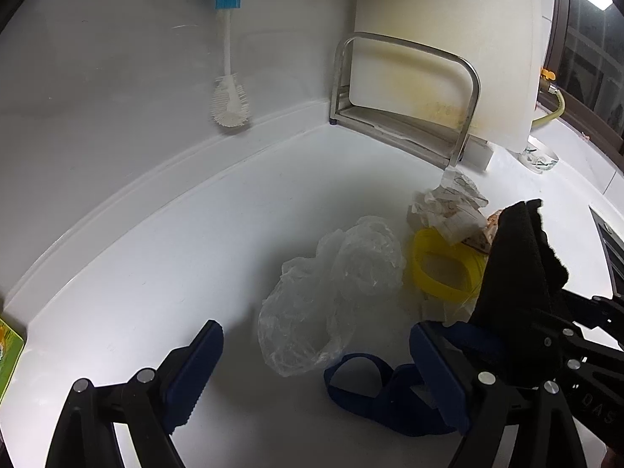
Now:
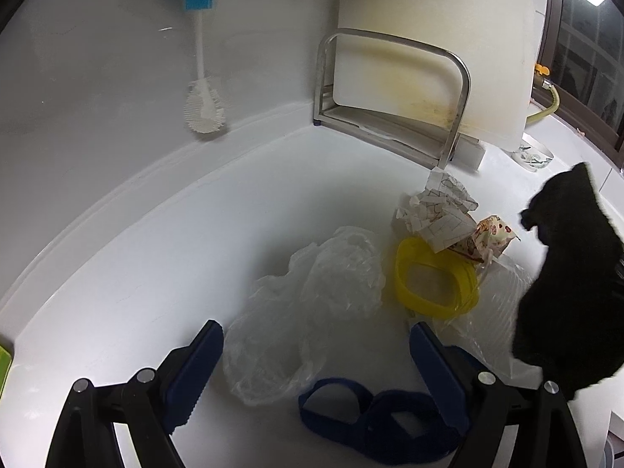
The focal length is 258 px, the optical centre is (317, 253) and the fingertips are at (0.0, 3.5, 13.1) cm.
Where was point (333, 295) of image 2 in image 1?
[360, 273]
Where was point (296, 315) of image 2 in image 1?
[326, 292]
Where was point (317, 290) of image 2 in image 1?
[345, 269]
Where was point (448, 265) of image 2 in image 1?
[460, 257]
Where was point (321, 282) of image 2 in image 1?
[349, 262]
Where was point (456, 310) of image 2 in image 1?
[468, 294]
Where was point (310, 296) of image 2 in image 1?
[339, 274]
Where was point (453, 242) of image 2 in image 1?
[466, 236]
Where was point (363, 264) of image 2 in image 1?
[387, 247]
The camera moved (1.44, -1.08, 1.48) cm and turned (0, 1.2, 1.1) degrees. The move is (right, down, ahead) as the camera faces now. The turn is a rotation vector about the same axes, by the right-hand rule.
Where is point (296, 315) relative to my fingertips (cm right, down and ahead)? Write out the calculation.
In image 1: (326, 292)
Lens distortion: small
Without the rotation = (326, 292) rotated by (0, -1.2, -1.1) degrees = (321, 292)
Shift in x = 321 - 296 = 25 px
Pixels from centre = 321 - 317 = 4 px
Depth = (focal length * move right - pixels from centre * move ahead) / shift = (258 * 1.44 - 4 * 1.48) / 25 = (371.52 - 5.92) / 25 = 365.6 / 25 = 14.6 cm
Right of the camera = (x - centre x) * depth / focal length = (296 - 317) * 14.6 / 258 = -1.2 cm
Down from the camera = (y - centre y) * depth / focal length = (315 - 253) * 14.6 / 258 = 3.5 cm
Offset = (right, down, depth) - fingertips = (-1.2, 3.5, 14.6) - (0.0, 3.5, 13.1) = (-1.2, 0.0, 1.5) cm
Between the fingers? maybe
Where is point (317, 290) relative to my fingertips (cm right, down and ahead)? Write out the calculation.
In image 1: (345, 269)
Lens distortion: small
Without the rotation = (345, 269) rotated by (0, -1.2, -1.1) degrees = (340, 268)
Shift in x = 340 - 317 = 23 px
Pixels from centre = 340 - 317 = 23 px
Depth = (focal length * move right - pixels from centre * move ahead) / shift = (258 * 1.44 - 23 * 1.48) / 23 = (371.52 - 34.04) / 23 = 337.48 / 23 = 14.7 cm
Right of the camera = (x - centre x) * depth / focal length = (317 - 317) * 14.7 / 258 = 0.0 cm
Down from the camera = (y - centre y) * depth / focal length = (290 - 253) * 14.7 / 258 = 2.1 cm
Offset = (right, down, depth) - fingertips = (0.0, 2.1, 14.7) - (0.0, 3.5, 13.1) = (0.0, -1.4, 1.6) cm
Between the fingers? no
